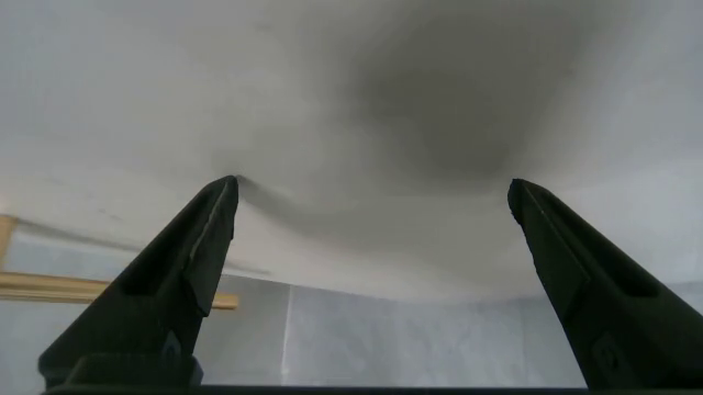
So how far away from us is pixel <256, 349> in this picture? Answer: Looks like 79 centimeters.
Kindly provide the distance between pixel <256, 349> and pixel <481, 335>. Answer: 47 centimeters
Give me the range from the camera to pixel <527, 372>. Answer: It's about 59 centimeters away.
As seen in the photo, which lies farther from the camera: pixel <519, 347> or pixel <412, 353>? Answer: Pixel <412, 353>, I'd say.
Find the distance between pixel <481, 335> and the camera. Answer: 65 centimeters, roughly.
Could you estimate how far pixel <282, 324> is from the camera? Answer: Roughly 85 centimeters.
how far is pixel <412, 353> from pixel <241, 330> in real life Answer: It's about 36 centimeters.
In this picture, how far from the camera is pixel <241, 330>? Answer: The depth is 76 centimeters.
